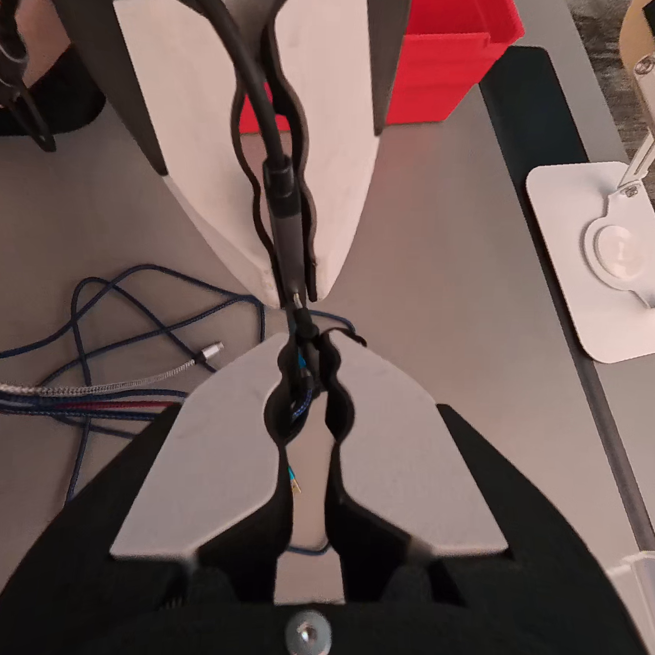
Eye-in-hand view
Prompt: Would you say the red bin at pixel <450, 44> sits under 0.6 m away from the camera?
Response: yes

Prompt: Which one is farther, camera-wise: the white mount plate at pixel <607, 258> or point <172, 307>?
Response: the white mount plate at pixel <607, 258>

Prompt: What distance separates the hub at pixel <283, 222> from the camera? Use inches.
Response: 4.5 in

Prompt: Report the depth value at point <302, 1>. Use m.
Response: 0.112 m

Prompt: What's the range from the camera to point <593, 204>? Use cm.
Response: 46.9 cm

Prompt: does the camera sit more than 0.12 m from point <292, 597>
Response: yes

